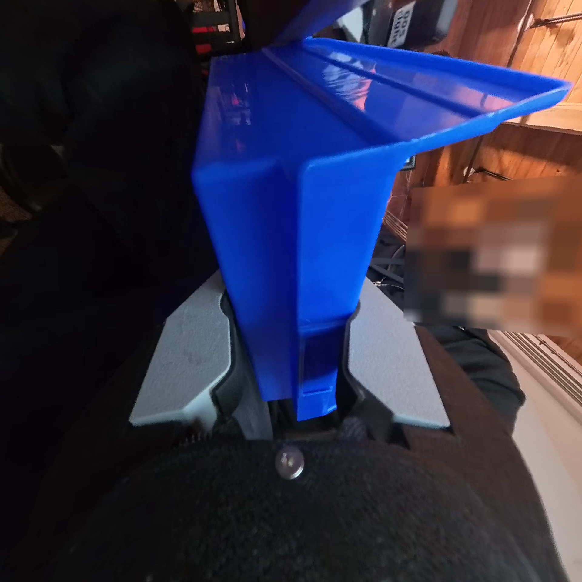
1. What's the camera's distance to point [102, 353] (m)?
0.175 metres
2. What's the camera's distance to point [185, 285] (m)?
0.224 metres
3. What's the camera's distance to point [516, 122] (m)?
2.433 metres
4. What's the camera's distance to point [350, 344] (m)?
0.082 metres
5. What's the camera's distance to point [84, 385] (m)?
0.162 metres
